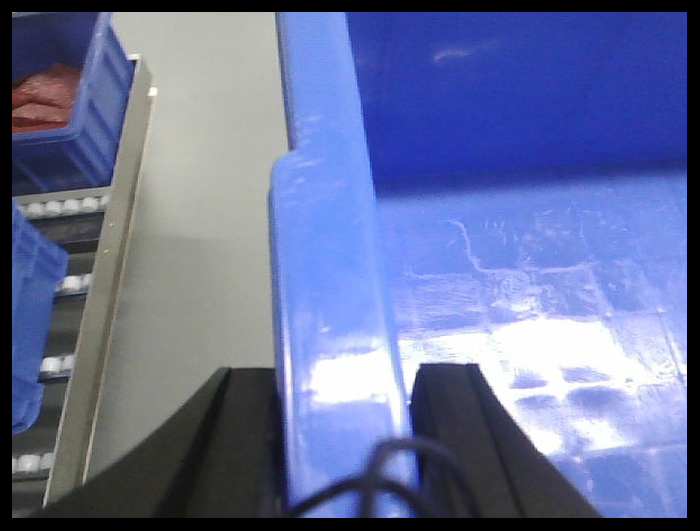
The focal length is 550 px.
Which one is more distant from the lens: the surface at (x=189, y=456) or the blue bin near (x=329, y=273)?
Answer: Depth comparison of the surface at (x=189, y=456) and the blue bin near (x=329, y=273): the farther is the blue bin near (x=329, y=273).
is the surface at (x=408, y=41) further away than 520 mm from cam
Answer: no
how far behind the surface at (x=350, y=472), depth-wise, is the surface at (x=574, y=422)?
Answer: With the surface at (x=350, y=472) set to zero depth, the surface at (x=574, y=422) sits at 176 mm.
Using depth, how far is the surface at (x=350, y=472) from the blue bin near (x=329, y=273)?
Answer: A straight line from the surface at (x=350, y=472) to the blue bin near (x=329, y=273) would be 38 mm long.
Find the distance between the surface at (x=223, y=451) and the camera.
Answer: The range from the camera to the surface at (x=223, y=451) is 89 mm.
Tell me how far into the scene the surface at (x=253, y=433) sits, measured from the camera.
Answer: The distance between the camera and the surface at (x=253, y=433) comes out to 94 mm.
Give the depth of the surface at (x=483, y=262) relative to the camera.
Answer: Along the camera's viewing axis, the surface at (x=483, y=262) is 308 mm out.
